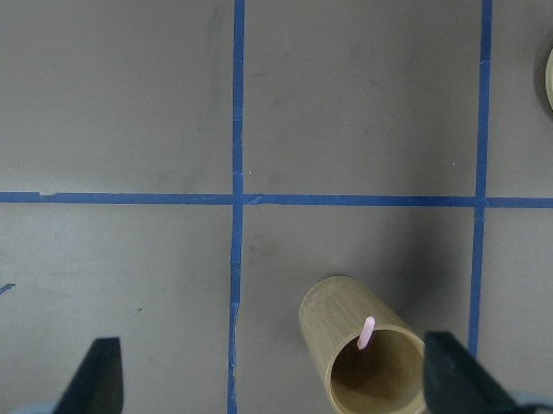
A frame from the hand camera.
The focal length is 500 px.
To be aimed dead at the cylinder at <374, 382>, I should move in my camera view down.
Depth-wise, along the approach, the cylinder at <374, 382> lies in front of the fingers by 10.0 inches.
For alignment with the cylinder at <374, 382>, the direction of travel is right.
